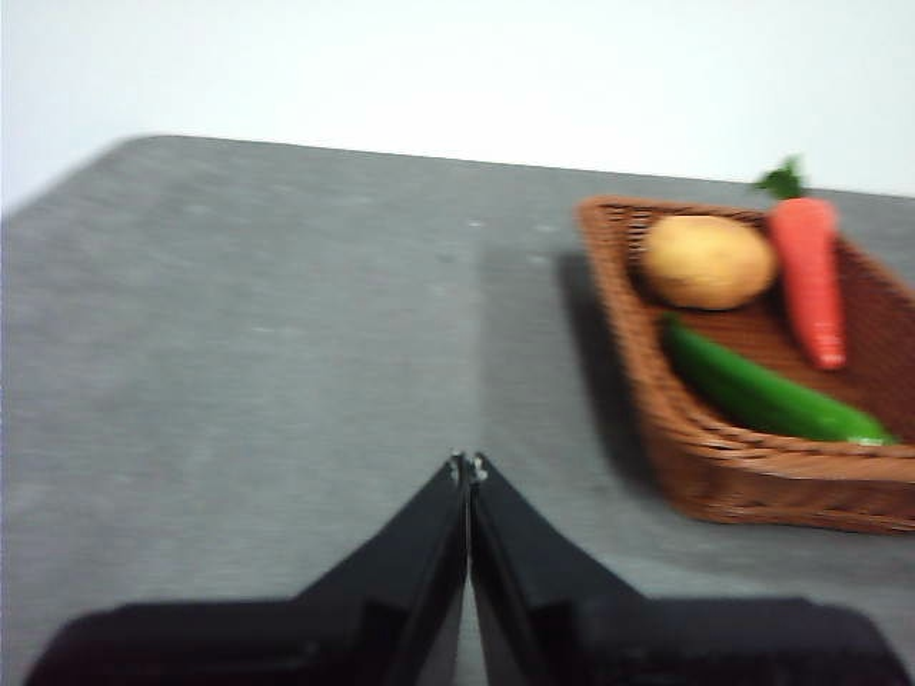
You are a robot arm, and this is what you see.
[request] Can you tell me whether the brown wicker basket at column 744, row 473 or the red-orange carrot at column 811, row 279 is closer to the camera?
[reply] The brown wicker basket.
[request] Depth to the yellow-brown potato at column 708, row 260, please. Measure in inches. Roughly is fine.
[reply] 16 inches.
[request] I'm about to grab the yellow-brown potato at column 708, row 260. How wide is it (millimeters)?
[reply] 61 millimeters.
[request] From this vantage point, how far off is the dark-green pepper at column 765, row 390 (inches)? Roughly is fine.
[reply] 13 inches.
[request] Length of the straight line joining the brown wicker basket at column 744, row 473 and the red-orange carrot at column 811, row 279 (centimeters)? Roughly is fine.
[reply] 23 centimeters.
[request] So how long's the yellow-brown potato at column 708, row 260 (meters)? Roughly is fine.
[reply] 0.09 meters.
